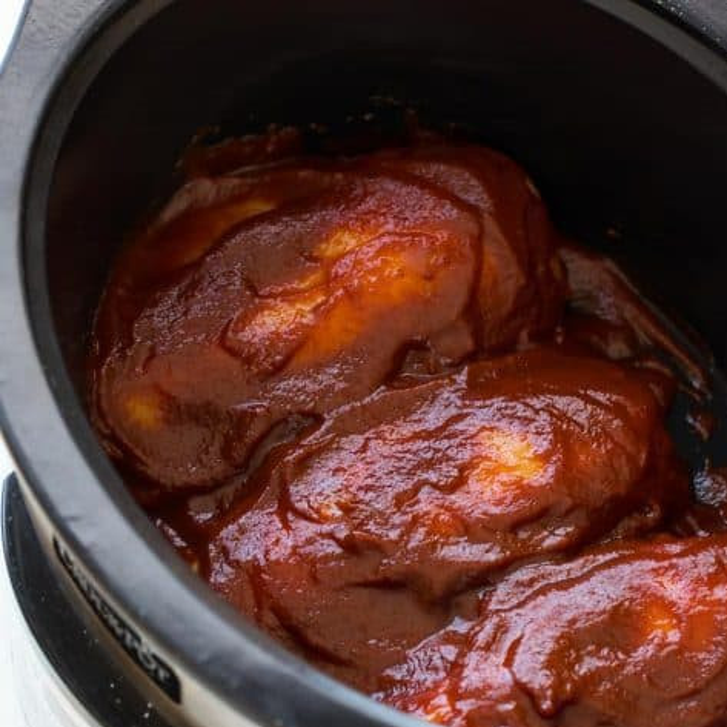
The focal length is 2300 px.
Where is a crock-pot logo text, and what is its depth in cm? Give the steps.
Pixel: (120, 627)
Opposite edges: (54, 538), (179, 700)
Apparent size = sqrt((179 - 54)**2 + (700 - 538)**2) = 205 px
True size ~ 6.6 cm
Depth = focal length * true size / apparent size = 2300 * 6.6 / 205 = 74.0 cm
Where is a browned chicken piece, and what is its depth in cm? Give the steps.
Pixel: (443, 492)
Opposite edges: (217, 584), (664, 404)
Apparent size = sqrt((664 - 217)**2 + (584 - 404)**2) = 482 px
True size ~ 17.9 cm
Depth = focal length * true size / apparent size = 2300 * 17.9 / 482 = 85.4 cm
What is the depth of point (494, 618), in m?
0.830
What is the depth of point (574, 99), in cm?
94.2
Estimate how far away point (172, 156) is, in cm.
92.0
